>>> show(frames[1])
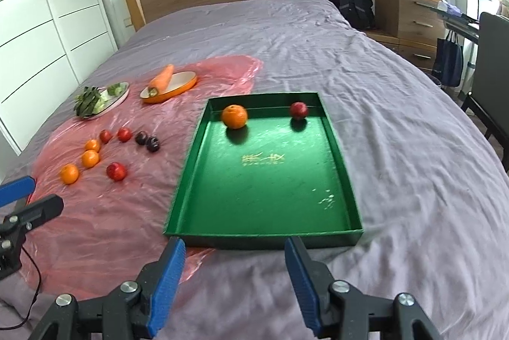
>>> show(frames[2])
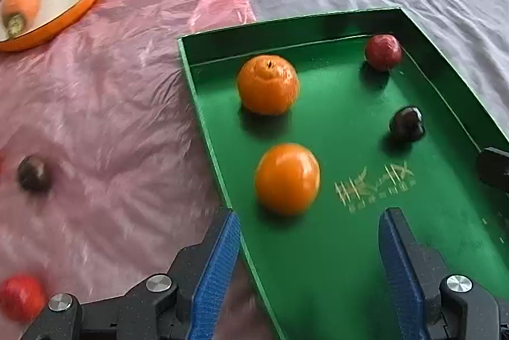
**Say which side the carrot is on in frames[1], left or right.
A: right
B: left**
B

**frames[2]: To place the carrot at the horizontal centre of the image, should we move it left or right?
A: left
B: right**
B

